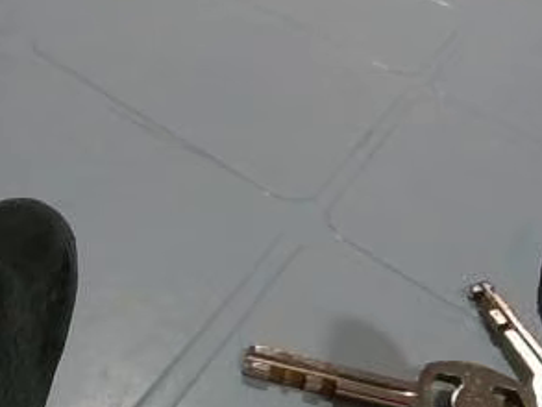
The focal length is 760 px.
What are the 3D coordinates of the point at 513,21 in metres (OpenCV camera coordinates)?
(0.120, -0.090, 0.369)

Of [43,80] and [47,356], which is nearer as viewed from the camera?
[47,356]

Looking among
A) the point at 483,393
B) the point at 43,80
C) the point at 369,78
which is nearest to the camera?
the point at 483,393

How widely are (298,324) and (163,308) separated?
0.089ft

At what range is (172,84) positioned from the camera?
22.8cm

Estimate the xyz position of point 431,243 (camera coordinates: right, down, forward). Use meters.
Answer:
(0.040, 0.010, 0.186)

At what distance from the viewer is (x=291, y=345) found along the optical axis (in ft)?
0.478

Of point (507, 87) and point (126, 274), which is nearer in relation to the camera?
point (126, 274)

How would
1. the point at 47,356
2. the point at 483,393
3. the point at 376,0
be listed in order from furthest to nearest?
1. the point at 376,0
2. the point at 483,393
3. the point at 47,356

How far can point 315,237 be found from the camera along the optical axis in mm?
178

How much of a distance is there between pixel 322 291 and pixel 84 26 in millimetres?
140

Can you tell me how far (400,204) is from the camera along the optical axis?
19.8 centimetres

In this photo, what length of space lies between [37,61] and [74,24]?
3.3 centimetres

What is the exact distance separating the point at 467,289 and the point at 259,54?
0.125 m

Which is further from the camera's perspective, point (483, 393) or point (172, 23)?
point (172, 23)

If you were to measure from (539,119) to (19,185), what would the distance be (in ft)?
0.610

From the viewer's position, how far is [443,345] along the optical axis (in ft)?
0.510

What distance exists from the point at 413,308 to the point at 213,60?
4.80 inches

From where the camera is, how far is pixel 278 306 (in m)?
0.155

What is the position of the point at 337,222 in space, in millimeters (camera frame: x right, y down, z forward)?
(16, 5, 185)

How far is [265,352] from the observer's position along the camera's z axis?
0.457ft

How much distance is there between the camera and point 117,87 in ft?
0.715

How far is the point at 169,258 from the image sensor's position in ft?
0.523
